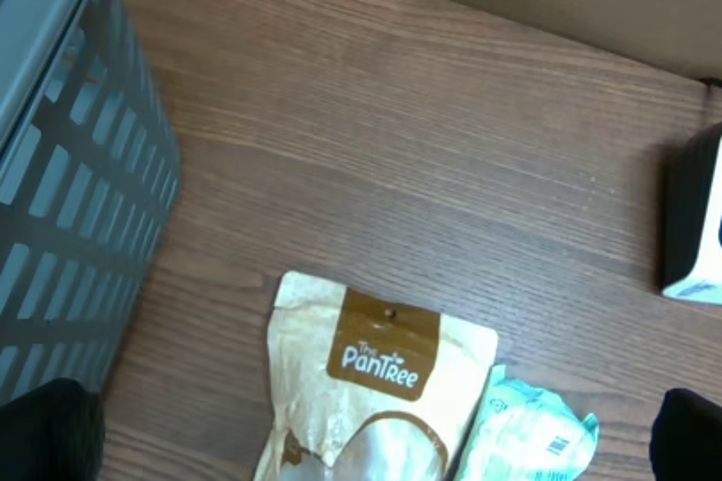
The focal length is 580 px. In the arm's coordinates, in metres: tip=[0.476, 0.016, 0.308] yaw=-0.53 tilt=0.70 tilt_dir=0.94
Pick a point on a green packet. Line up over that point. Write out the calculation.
Green packet: at (532, 446)
Spot straight below the gripper: (331, 369)
Offset right in the image ≈ 0.131 m
Offset up in the image ≈ -0.048 m
Image right, in the arm's axes = (cos(yaw), sin(yaw)) = (cos(-0.53), sin(-0.53)) = (0.863, -0.506)
Image up, in the arm's axes = (-sin(yaw), cos(yaw)) = (0.506, 0.863)
Move = offset right × image right + offset up × image up = 0.131 × (0.863, -0.506) + (-0.048) × (0.506, 0.863) = (0.089, -0.108) m
Target = tip + move = (0.476, 0.016) + (0.089, -0.108) = (0.565, -0.092) m
Length of the move = √(0.089² + (-0.108)²) = 0.140 m
Already lined up (within 0.02 m)? 0.140 ≥ 0.02, so no
